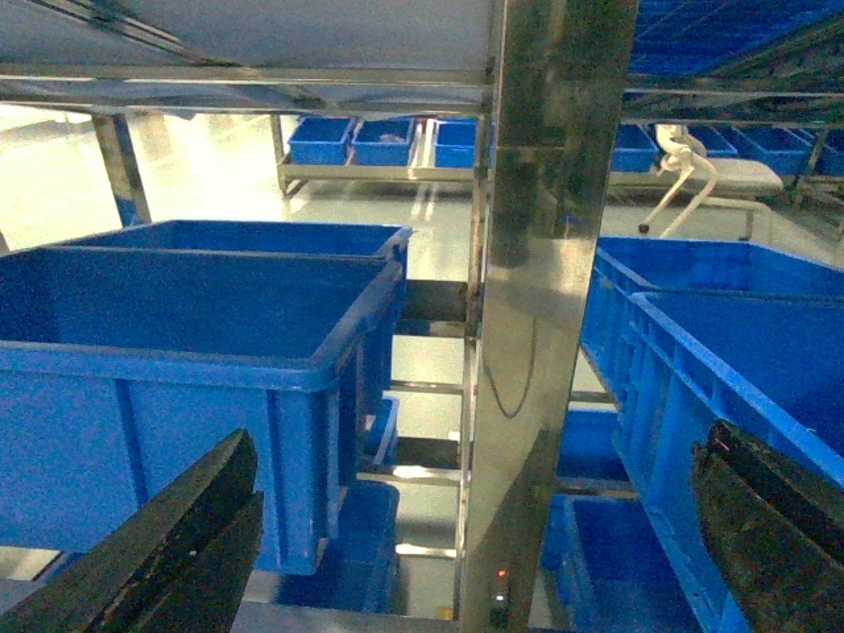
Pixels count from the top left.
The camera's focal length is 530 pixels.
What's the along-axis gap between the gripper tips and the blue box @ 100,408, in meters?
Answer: It's 0.200 meters.
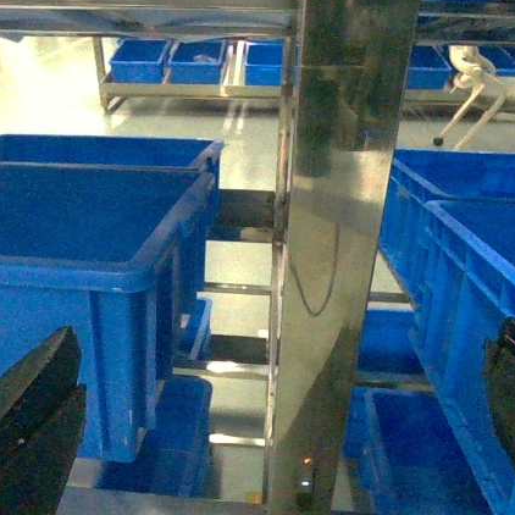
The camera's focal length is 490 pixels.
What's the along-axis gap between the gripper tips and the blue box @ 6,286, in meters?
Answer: It's 0.200 meters.
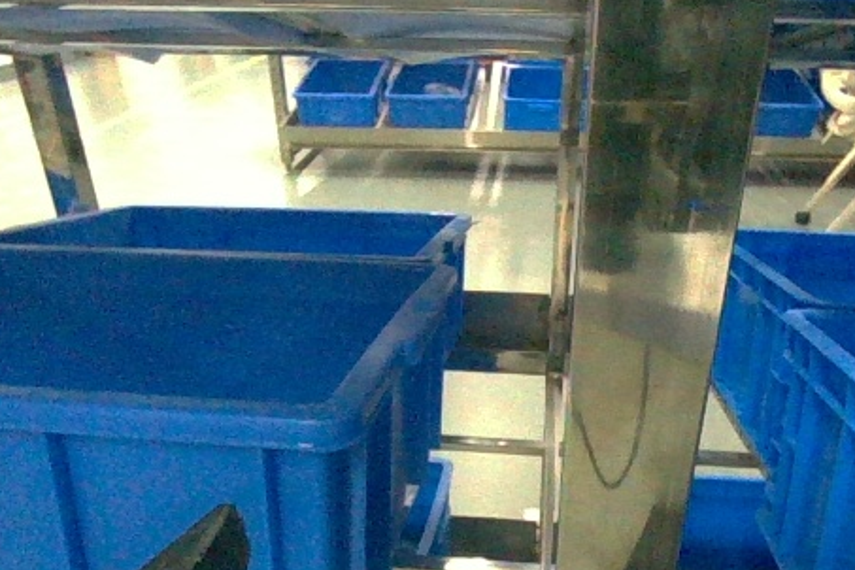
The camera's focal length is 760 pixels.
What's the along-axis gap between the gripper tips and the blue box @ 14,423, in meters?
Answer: It's 0.199 meters.
